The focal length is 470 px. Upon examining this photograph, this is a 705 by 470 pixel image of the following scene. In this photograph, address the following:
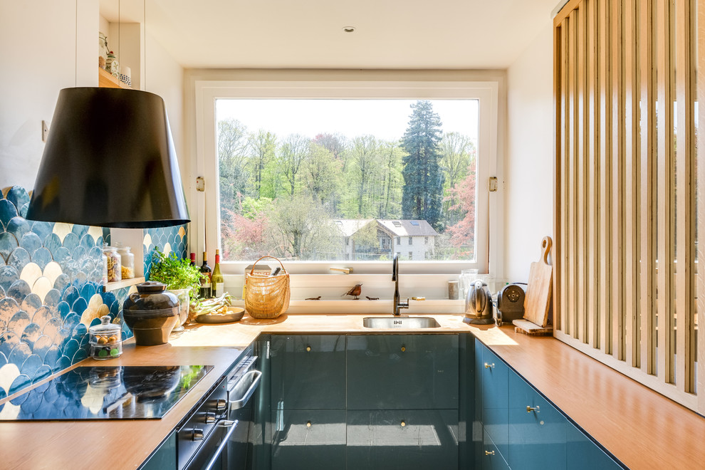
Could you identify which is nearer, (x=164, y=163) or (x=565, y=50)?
(x=164, y=163)

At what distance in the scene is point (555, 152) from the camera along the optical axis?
7.73 ft

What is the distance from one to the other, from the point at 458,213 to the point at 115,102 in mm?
2376

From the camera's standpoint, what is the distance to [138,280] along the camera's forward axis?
2346mm

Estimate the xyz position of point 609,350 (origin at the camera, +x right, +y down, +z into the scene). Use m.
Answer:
(1.02, 0.46, 1.85)

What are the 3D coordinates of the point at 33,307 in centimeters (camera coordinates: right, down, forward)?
(-106, 24, 155)

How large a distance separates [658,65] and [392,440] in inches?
80.7

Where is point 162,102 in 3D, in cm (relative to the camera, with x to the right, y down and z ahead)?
(-62, -43, 153)

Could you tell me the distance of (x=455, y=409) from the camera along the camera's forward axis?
97.7 inches

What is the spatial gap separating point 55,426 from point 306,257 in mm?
2105

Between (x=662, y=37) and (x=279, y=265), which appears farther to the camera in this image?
(x=279, y=265)

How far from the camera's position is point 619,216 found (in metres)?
1.77

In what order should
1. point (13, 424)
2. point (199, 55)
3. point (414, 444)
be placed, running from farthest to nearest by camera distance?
point (199, 55), point (414, 444), point (13, 424)

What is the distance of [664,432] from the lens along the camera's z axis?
4.07 ft

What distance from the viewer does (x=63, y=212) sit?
1.33 m

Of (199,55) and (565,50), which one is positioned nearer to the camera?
(565,50)

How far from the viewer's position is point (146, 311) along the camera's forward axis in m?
2.08

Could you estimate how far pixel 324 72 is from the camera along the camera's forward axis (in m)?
3.19

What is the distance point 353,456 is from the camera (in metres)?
2.48

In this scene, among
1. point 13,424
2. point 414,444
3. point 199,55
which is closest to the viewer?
point 13,424

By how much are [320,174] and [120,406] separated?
2152 millimetres

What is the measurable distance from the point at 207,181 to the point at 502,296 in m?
2.07

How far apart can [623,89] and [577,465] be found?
52.6 inches
